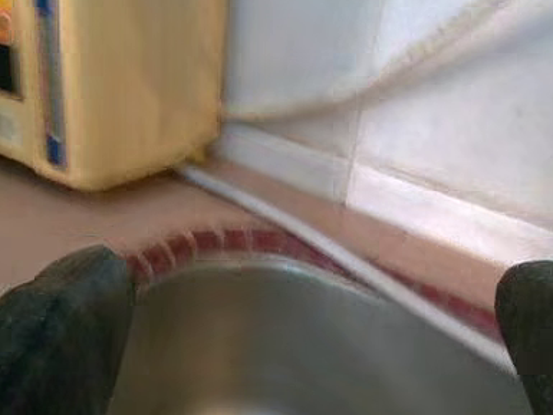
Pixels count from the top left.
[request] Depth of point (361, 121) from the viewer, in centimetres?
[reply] Its depth is about 42 cm.
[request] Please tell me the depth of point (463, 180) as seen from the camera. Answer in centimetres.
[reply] 39 cm from the camera.
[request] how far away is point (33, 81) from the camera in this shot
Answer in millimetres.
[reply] Point (33, 81) sits about 349 mm away.
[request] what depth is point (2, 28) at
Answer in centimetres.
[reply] Roughly 35 cm from the viewpoint.
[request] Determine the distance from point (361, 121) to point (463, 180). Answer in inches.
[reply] My estimate is 3 in.
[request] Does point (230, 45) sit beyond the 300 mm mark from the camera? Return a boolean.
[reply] true
